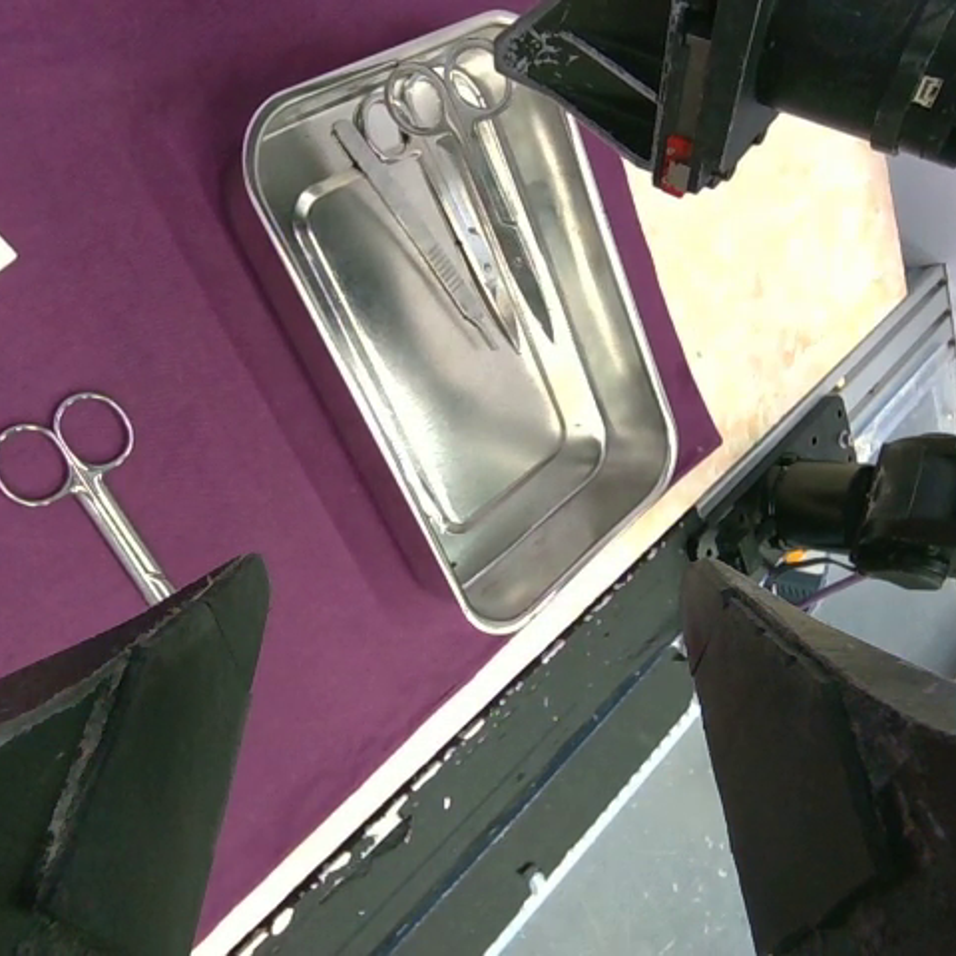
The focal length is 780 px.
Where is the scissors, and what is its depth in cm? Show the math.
Pixel: (431, 104)
Endpoints: (437, 72), (547, 304)
Apparent span = sqrt((547 - 437)^2 + (304 - 72)^2) = 257 px
Physical span: about 12.1 cm
Distance = focal length * physical span / apparent span = 780 * 12.1 / 257 = 36.7 cm
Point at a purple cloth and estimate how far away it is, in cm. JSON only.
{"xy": [82, 120], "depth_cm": 26.8}
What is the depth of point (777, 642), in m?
0.101
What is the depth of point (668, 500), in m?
0.491
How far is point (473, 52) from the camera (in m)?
0.349
